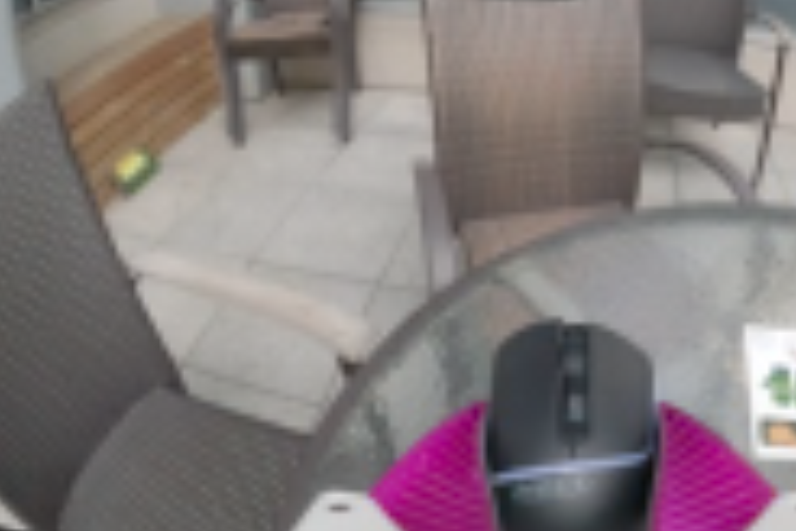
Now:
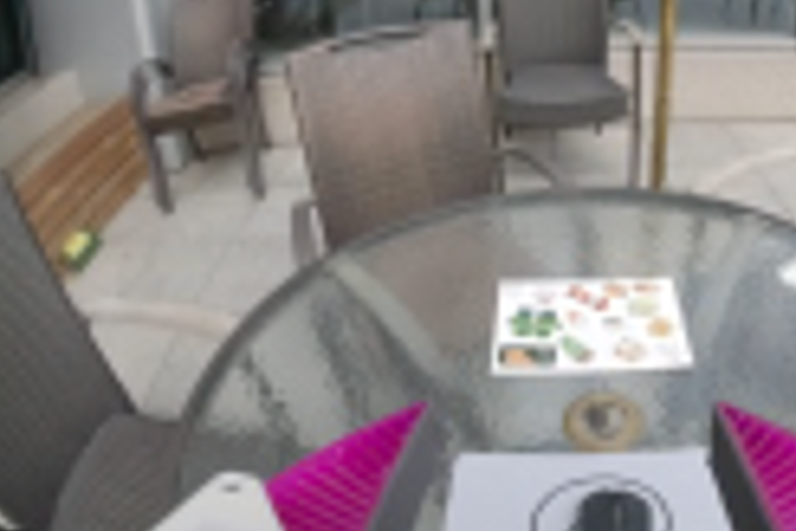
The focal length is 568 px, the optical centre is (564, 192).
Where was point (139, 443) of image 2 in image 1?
[185, 429]
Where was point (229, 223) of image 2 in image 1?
[308, 165]
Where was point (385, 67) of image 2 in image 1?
[538, 23]
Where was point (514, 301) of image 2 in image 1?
[766, 356]
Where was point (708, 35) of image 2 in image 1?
out of view
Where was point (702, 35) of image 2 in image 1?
out of view
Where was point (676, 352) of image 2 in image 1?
out of view
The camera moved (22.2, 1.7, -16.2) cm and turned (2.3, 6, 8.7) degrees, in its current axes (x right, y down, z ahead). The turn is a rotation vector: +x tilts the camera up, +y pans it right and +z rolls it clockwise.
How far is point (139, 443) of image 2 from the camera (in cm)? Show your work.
Same point in image 1: (185, 429)
Lens distortion: too large to triangulate
Estimated depth ~ 77.3 cm
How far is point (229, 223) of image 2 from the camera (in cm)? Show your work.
Same point in image 1: (308, 165)
Lens distortion: too large to triangulate
Estimated depth ~ 222.0 cm
